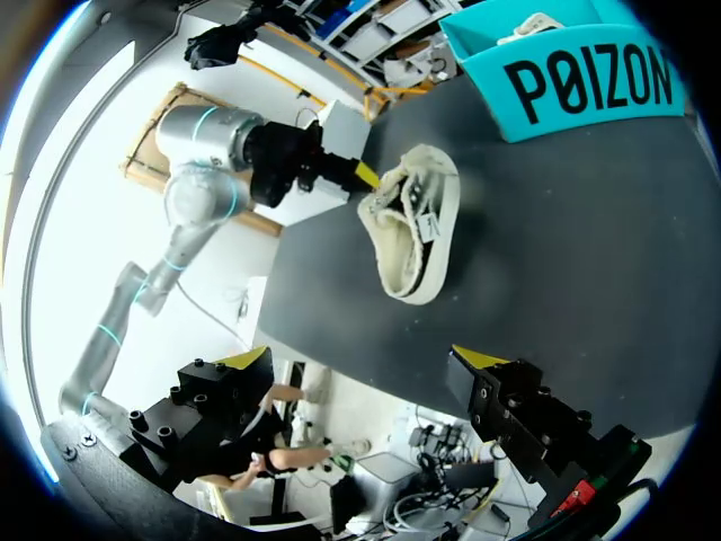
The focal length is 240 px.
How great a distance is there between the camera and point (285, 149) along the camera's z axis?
0.255 metres

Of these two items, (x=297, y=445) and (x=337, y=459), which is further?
(x=297, y=445)

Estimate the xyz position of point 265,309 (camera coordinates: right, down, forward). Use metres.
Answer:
(-0.332, 0.144, 0.775)

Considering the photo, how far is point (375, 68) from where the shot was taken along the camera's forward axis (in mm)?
1870

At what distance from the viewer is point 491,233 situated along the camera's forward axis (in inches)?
10.71

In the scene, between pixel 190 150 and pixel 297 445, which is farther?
pixel 297 445

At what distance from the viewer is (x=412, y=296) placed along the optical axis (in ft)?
0.978

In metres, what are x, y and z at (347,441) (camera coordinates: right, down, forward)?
(-0.085, 1.089, 1.212)

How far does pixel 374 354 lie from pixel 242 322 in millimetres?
1295

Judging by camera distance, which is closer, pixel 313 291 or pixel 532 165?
pixel 532 165

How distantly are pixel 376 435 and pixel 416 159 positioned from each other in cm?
134.3

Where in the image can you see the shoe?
(410,227)

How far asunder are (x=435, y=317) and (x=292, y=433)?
1.905 m

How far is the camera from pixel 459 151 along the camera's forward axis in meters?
0.353

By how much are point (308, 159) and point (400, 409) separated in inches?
42.15

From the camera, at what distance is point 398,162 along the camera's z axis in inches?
18.67

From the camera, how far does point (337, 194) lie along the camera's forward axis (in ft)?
1.830

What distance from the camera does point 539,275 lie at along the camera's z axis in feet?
0.691
